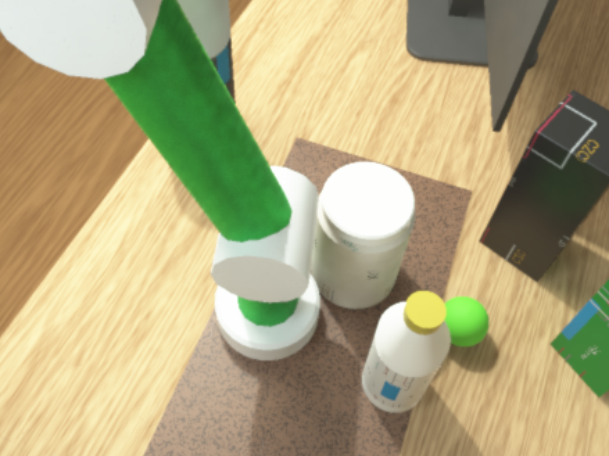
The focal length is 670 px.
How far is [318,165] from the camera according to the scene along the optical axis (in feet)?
2.508

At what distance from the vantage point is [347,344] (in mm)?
653

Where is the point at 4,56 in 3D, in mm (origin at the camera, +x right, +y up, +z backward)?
(-883, 507, -1935)

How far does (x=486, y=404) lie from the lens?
0.631 meters

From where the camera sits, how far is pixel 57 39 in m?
0.320

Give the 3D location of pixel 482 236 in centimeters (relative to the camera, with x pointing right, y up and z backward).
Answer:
(18.7, -0.9, -71.2)

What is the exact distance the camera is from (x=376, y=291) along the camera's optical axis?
0.643 meters

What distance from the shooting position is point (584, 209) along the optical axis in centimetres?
58.6

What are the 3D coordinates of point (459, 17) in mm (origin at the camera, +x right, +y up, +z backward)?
(209, 283, -894)

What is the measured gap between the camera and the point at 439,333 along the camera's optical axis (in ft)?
1.690

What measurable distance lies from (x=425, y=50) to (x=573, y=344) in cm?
41.7

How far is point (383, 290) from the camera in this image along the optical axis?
0.650 meters

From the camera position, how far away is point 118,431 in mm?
603

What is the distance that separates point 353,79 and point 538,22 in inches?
11.93
